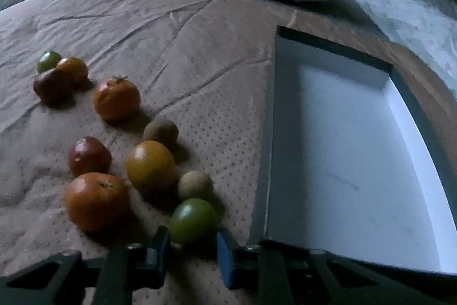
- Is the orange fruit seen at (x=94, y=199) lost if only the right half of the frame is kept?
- Yes.
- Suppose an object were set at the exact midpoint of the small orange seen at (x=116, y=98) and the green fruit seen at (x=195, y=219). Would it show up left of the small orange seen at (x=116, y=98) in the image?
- No.
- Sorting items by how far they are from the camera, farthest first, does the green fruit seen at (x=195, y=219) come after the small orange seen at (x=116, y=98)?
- Yes.
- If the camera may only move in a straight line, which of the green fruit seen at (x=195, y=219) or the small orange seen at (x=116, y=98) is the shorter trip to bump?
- The green fruit.
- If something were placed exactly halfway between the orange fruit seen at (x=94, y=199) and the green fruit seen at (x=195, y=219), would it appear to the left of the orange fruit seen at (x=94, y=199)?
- No.
